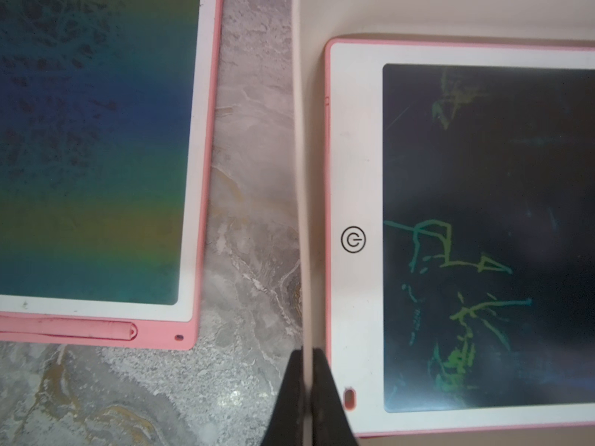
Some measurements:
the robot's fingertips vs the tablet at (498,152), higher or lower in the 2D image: Lower.
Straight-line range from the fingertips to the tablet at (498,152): 134 mm.
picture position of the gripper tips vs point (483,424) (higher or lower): Higher.
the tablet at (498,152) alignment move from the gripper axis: Right 99 mm; up 58 mm.
